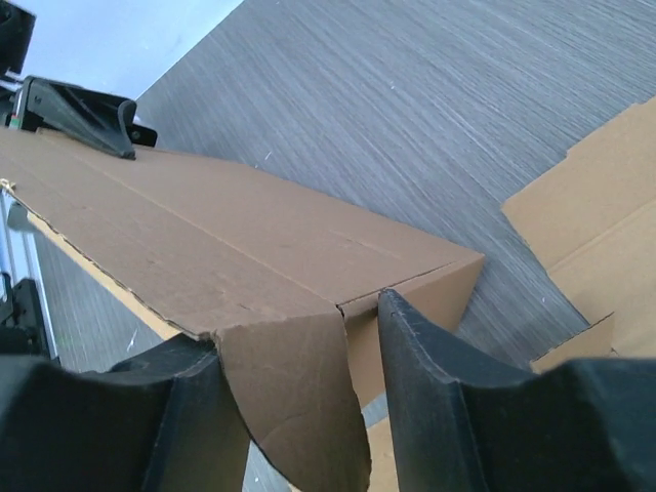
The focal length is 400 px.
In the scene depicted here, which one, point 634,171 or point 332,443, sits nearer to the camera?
point 332,443

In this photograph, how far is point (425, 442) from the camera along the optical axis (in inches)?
2.88

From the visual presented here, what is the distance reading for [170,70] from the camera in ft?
1.802

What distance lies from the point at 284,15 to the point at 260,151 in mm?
191

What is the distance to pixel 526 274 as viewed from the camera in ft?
0.968

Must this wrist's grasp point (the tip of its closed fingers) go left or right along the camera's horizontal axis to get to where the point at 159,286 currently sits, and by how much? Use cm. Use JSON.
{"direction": "left", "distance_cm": 4.4}

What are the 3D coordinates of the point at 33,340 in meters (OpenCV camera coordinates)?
(-0.348, 0.112, 0.466)

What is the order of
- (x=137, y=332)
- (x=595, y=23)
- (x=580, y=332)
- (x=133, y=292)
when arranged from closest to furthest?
(x=133, y=292) < (x=580, y=332) < (x=595, y=23) < (x=137, y=332)

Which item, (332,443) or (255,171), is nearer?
(332,443)

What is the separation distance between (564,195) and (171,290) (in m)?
0.277

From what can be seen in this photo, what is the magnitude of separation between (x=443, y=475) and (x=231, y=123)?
1.503 feet

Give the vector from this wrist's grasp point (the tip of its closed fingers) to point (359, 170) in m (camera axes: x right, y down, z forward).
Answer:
(0.031, -0.089, 0.230)

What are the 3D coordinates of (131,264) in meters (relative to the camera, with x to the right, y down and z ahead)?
(-0.060, 0.006, 0.121)

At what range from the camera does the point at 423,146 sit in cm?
36.1

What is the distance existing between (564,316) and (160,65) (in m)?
0.584

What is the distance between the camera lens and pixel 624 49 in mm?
319

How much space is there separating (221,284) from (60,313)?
1.537ft

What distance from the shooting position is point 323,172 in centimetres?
39.5

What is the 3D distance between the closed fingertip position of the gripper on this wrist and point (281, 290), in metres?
0.029

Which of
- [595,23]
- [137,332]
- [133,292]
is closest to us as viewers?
[133,292]

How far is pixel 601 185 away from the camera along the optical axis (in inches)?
10.97

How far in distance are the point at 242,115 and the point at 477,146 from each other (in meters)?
0.267

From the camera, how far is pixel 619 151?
0.906 ft

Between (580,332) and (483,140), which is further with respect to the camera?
(483,140)

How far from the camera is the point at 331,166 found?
1.290ft

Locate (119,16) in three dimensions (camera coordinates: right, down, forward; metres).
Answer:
(-0.285, -0.310, 0.538)

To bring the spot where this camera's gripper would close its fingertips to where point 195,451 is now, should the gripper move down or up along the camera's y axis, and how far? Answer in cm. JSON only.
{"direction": "down", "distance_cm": 1.8}
